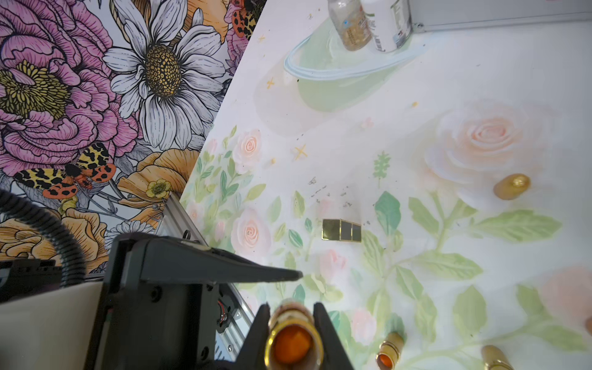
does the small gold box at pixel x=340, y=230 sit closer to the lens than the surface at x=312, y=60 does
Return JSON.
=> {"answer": true}
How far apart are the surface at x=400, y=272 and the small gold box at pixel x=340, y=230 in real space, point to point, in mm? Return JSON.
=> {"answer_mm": 97}
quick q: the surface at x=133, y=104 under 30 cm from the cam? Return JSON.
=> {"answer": false}
